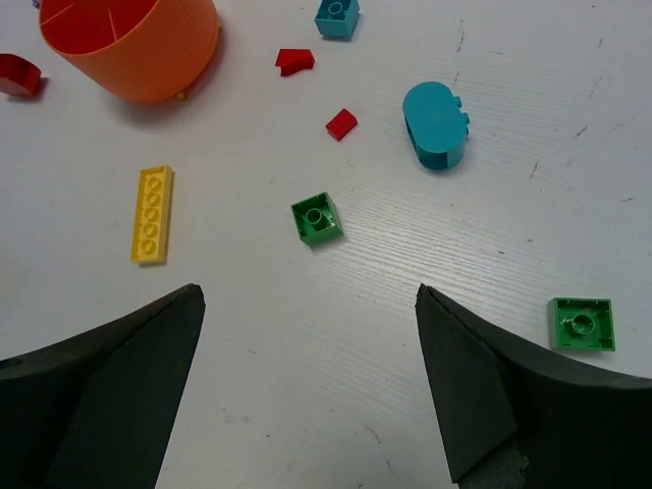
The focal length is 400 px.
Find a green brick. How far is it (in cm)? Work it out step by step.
Position in the image: (581, 321)
Endpoints: (581, 350), (583, 299)
Apparent size = √((583 - 581)² + (350 - 299)²) = 51 px
Real size ≈ 3.3 cm
Distance = focal length × real size / apparent size = 400 × 3.3 / 51 = 25.9 cm
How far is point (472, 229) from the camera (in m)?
0.303
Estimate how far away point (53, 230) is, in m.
0.430
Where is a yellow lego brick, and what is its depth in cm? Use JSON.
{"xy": [148, 243], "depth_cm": 37.9}
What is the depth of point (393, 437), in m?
0.283
